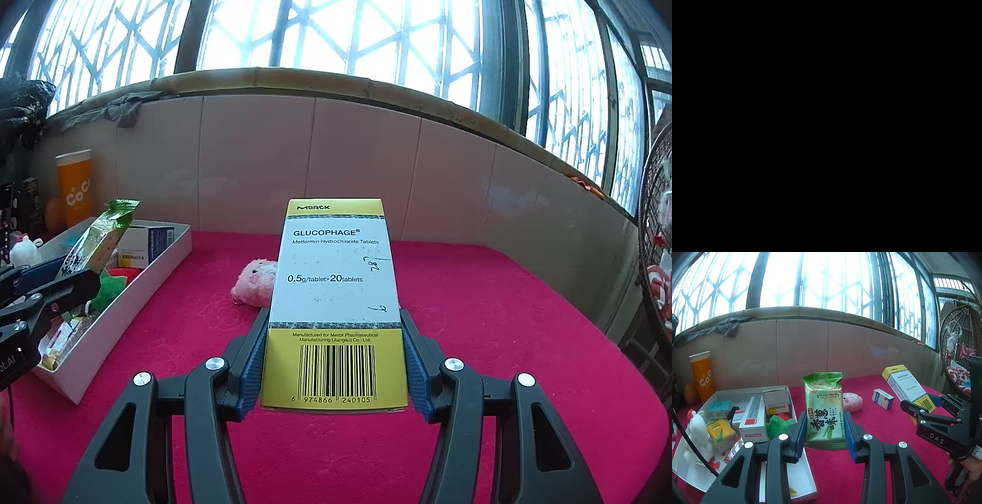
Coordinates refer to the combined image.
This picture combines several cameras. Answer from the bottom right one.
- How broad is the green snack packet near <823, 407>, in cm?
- approx. 3.7 centimetres
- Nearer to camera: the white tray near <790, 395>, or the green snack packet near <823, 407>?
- the green snack packet
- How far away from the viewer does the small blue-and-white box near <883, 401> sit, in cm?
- approx. 31.3 centimetres
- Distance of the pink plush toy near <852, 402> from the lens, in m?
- approx. 0.279 metres
